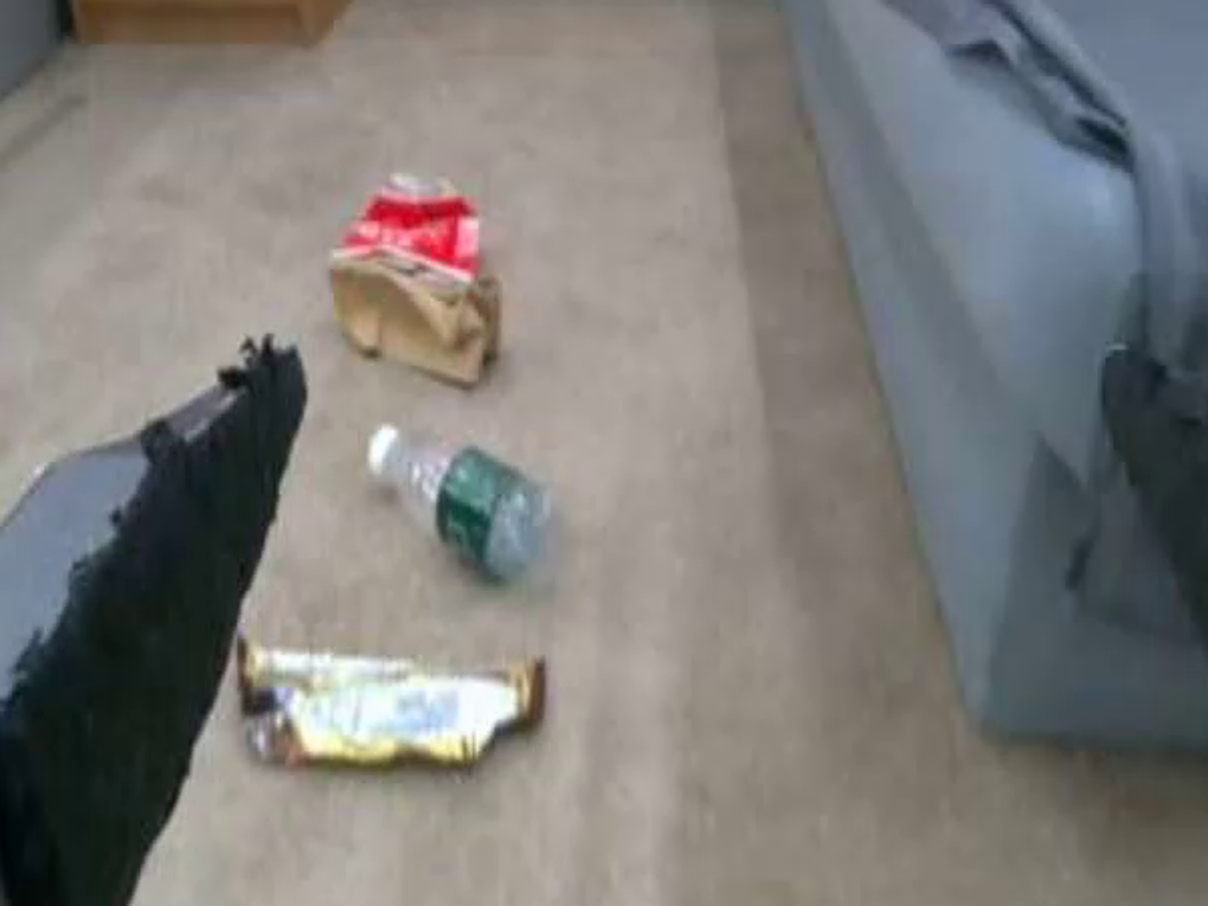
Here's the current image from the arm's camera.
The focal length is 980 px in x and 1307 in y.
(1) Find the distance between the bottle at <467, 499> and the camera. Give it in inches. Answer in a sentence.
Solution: The bottle at <467, 499> appears at a camera distance of 28.4 in.
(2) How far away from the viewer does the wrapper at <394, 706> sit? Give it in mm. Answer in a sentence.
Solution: The camera sees the wrapper at <394, 706> at a depth of 639 mm.
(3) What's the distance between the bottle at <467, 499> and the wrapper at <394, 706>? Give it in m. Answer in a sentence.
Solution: The bottle at <467, 499> and the wrapper at <394, 706> sit about 0.130 m from each other.
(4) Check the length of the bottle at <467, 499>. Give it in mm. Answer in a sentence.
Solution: Along its longest axis, the bottle at <467, 499> measures 161 mm.
